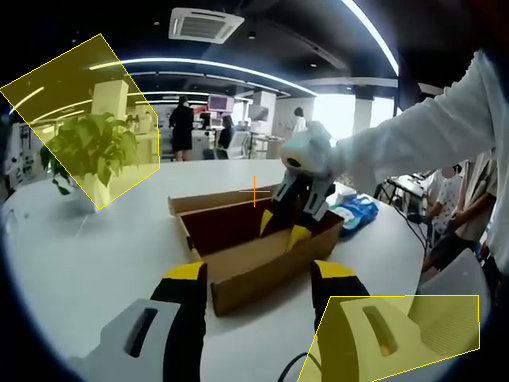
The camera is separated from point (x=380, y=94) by 3.203 m.
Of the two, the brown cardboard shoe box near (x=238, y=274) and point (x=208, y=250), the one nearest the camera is the brown cardboard shoe box near (x=238, y=274).
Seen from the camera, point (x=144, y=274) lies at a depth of 0.214 m.
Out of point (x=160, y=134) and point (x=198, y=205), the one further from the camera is point (x=160, y=134).
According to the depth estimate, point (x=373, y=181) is 0.249 m from the camera.
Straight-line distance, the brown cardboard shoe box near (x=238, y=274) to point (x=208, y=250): 0.162 m.
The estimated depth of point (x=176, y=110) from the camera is 2.237 m.
